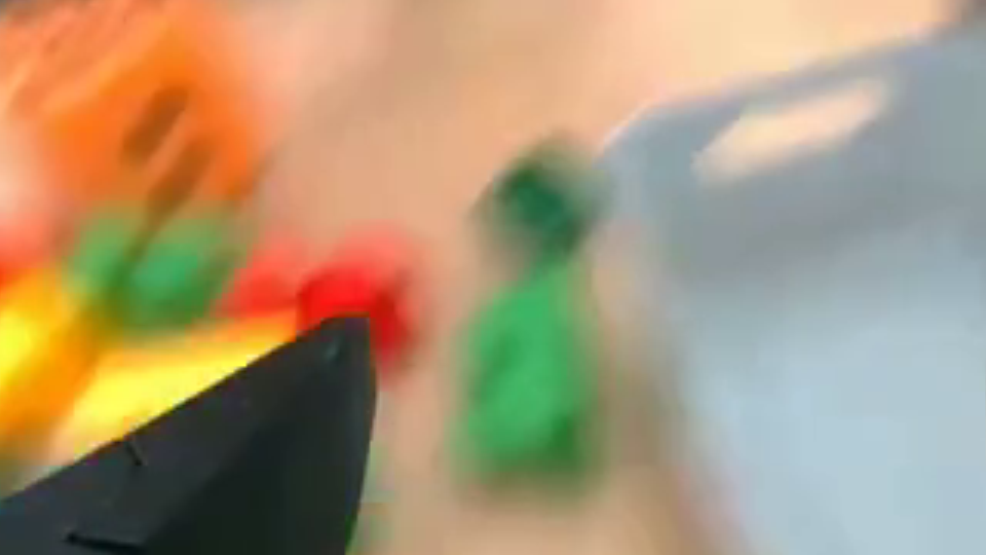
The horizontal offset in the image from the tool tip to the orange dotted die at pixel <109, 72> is 18.4 centimeters left.
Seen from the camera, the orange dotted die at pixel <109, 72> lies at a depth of 34.8 centimeters.
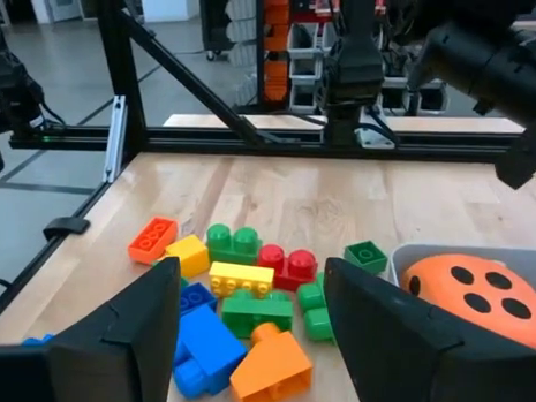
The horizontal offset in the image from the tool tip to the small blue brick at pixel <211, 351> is 1.8 centimeters left.
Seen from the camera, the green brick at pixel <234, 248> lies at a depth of 42.0 centimeters.
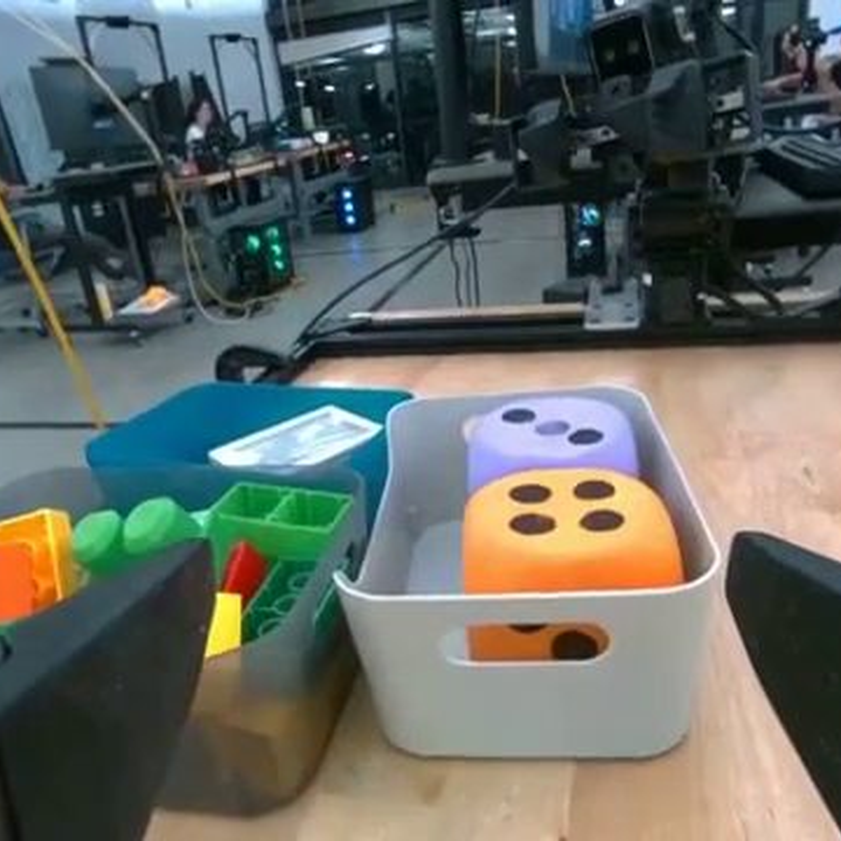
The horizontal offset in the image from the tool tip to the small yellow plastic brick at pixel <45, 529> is 16.4 centimeters left.
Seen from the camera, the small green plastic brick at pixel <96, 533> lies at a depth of 31.7 centimeters.
